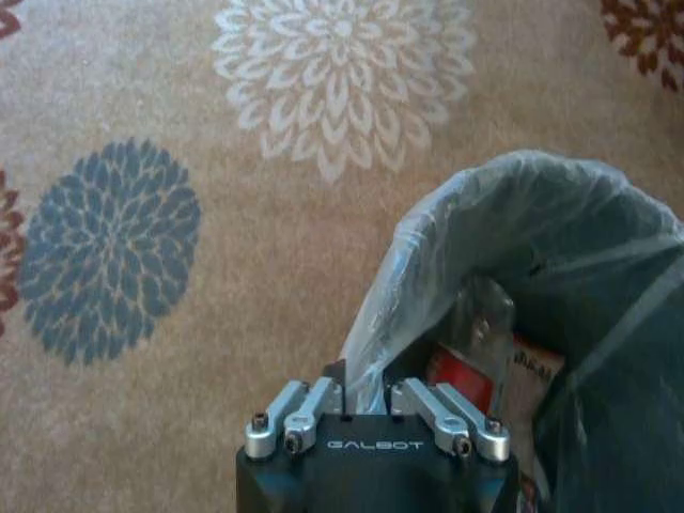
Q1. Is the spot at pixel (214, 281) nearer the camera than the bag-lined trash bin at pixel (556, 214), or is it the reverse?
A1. bag-lined trash bin at pixel (556, 214)

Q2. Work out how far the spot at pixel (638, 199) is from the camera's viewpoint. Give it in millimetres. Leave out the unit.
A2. 201

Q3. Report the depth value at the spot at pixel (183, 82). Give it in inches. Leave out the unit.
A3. 19.9

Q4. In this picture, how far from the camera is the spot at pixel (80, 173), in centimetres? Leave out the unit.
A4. 47.7

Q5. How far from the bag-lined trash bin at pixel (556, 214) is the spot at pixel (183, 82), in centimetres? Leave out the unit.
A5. 50.2

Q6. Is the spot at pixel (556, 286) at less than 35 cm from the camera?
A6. yes

